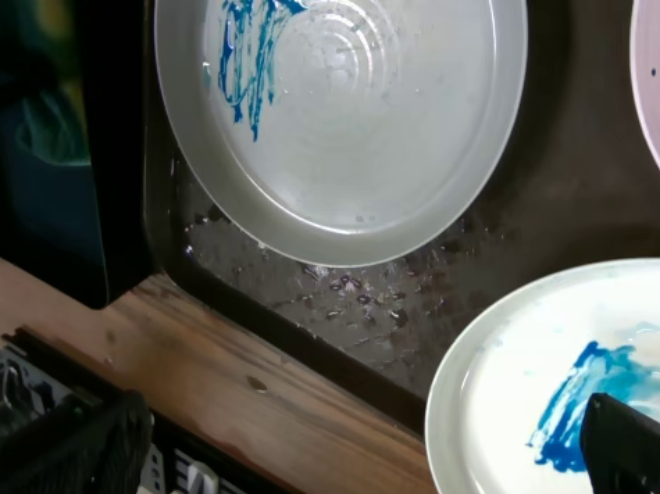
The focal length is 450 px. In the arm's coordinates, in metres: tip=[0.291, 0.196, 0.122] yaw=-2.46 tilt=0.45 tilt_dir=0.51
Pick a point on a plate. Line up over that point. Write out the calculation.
Plate: at (339, 99)
Where the gripper would land: (489, 235)
Error right in the picture ≈ -0.074 m
Error up in the picture ≈ 0.058 m
Picture right, in the arm's axes = (cos(yaw), sin(yaw)) = (cos(-2.46), sin(-2.46)) = (-0.777, -0.630)
Picture up, in the arm's axes = (-sin(yaw), cos(yaw)) = (0.630, -0.777)
Move = error right · picture right + error up · picture up = -0.074 · (-0.777, -0.630) + 0.058 · (0.630, -0.777) = (0.094, 0.002) m
Target = tip + move = (0.291, 0.196) + (0.094, 0.002) = (0.385, 0.198) m
Distance to move = √(0.094² + 0.002²) = 0.094 m
Already lined up (within 0.02 m)? 0.094 ≥ 0.02, so no
